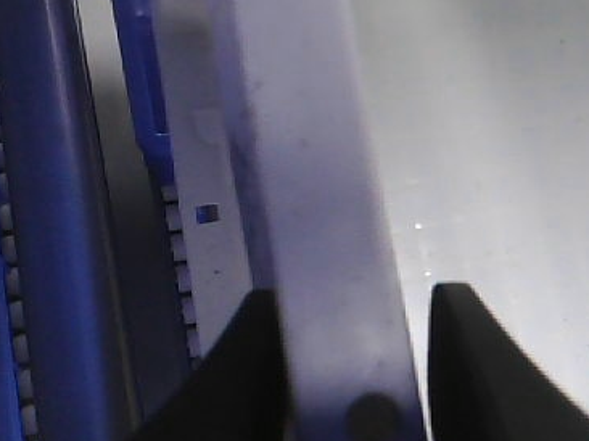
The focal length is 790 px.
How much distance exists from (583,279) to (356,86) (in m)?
0.255

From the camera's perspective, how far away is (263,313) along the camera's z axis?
4.18 inches

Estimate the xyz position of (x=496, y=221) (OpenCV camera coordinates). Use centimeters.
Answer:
(8.4, 0.1, 32.4)

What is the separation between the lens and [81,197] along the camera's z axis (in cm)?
33.4

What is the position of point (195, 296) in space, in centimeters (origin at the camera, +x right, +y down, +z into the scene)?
(-2.9, 2.2, 24.1)

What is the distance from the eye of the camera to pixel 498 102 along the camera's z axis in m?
0.331

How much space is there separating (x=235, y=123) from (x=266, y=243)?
0.72 inches

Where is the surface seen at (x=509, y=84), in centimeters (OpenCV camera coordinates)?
(9.3, -5.9, 33.2)

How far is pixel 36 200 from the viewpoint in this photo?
33.4 centimetres

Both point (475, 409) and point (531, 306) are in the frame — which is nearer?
point (475, 409)

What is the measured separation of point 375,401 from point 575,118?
272mm

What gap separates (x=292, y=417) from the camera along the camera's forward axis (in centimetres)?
9.9

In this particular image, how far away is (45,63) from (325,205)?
27.9 centimetres

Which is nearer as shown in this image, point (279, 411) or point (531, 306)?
point (279, 411)

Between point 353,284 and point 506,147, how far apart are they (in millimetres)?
247

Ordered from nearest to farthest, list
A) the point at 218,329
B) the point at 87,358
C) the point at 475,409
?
the point at 475,409
the point at 218,329
the point at 87,358

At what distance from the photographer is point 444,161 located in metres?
0.324

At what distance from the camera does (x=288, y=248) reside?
101 mm

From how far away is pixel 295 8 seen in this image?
0.103m

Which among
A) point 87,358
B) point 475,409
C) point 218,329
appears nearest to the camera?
point 475,409

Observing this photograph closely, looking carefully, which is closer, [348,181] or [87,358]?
[348,181]

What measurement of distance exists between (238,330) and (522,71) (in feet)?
0.873

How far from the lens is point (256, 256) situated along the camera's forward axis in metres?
0.106
